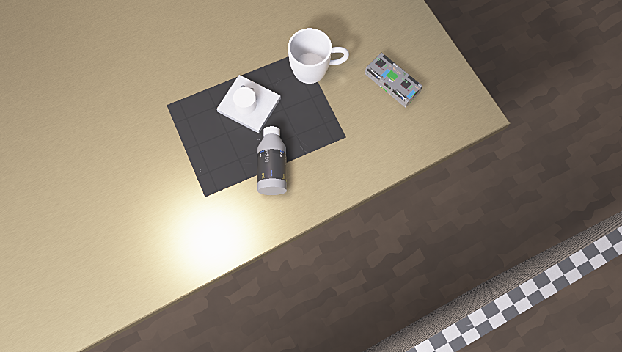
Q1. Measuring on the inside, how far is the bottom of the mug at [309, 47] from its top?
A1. 7.4 cm

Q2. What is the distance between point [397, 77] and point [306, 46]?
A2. 18.6 cm

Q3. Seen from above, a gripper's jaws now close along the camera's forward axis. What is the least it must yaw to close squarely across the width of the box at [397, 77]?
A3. 44°

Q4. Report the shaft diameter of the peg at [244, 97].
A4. 4.1 cm

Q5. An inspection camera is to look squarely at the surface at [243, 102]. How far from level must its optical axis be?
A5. 90°

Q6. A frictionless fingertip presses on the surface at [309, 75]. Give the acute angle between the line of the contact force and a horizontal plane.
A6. 5°

